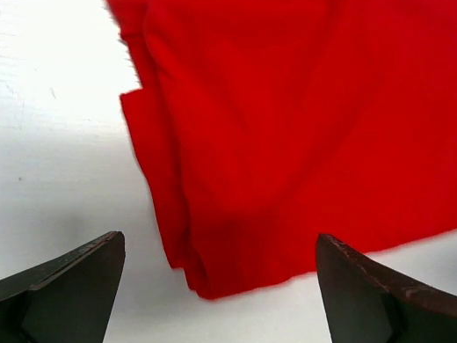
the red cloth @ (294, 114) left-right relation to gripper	Right
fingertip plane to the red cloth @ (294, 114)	97mm
